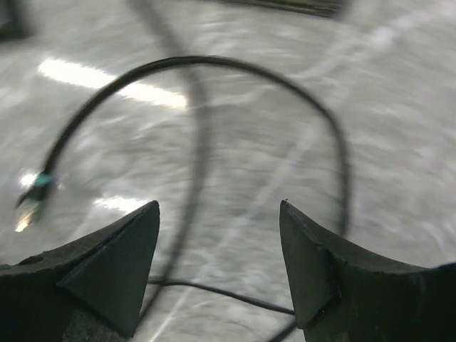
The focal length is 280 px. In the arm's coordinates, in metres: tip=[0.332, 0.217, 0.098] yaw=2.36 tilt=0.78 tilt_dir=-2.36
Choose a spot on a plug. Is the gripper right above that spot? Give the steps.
Plug: pixel (32, 194)
Going straight down, the gripper lands at: (227, 181)
Gap right in the image ~ -0.162 m
Gap up in the image ~ -0.010 m
Image right, in the arm's axes = (cos(yaw), sin(yaw)) = (cos(2.36), sin(2.36)) = (-0.710, 0.704)
Image up, in the arm's axes = (-sin(yaw), cos(yaw)) = (-0.704, -0.710)
Move = gap right * image right + gap up * image up = -0.162 * (-0.710, 0.704) + (-0.010) * (-0.704, -0.710) = (0.122, -0.107) m
Target = tip + move = (0.332, 0.217) + (0.122, -0.107) = (0.454, 0.110) m
Distance to move = sqrt(0.122**2 + (-0.107)**2) = 0.162 m
Lined up (within 0.02 m)? 0.162 >= 0.02, so no
